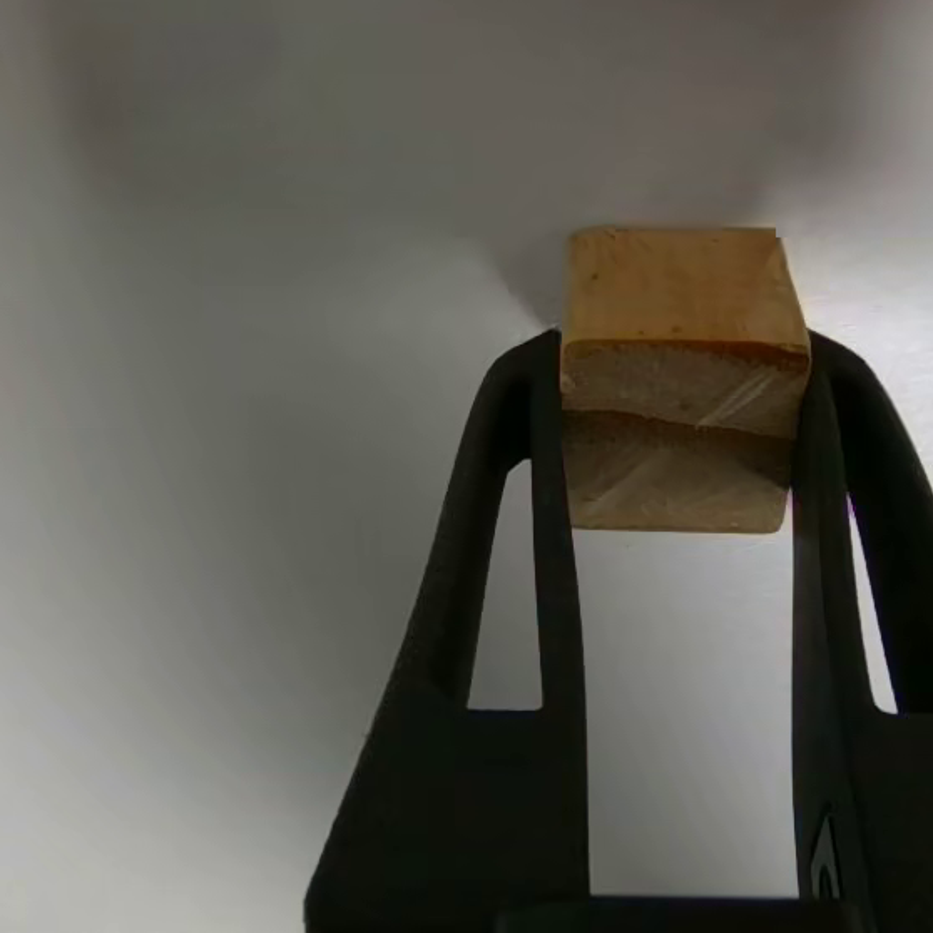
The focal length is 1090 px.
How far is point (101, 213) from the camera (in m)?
0.144
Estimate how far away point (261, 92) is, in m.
0.136
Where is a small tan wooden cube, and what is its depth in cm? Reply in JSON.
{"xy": [684, 333], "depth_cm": 11.8}
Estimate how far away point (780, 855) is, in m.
0.219
